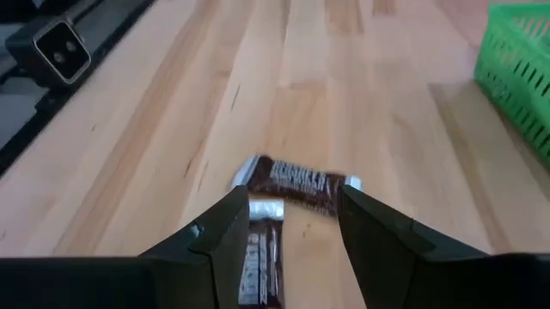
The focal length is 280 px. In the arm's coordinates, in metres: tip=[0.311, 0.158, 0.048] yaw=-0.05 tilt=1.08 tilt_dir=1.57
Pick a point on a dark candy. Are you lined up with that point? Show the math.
Dark candy: at (259, 258)
Going straight down, the gripper lands at: (302, 257)
Error right in the image ≈ -0.023 m
Error up in the image ≈ -0.002 m
Image right, in the arm's axes = (cos(yaw), sin(yaw)) = (cos(-0.05), sin(-0.05)) = (0.999, -0.050)
Image up, in the arm's axes = (-sin(yaw), cos(yaw)) = (0.050, 0.999)
Move = error right × image right + error up × image up = -0.023 × (0.999, -0.050) + (-0.002) × (0.050, 0.999) = (-0.023, -0.001) m
Goal = tip + move = (0.311, 0.158) + (-0.023, -0.001) = (0.288, 0.157) m
Length of the move = √((-0.023)² + (-0.001)²) = 0.023 m
Lined up (within 0.02 m)? 0.023 ≥ 0.02, so no
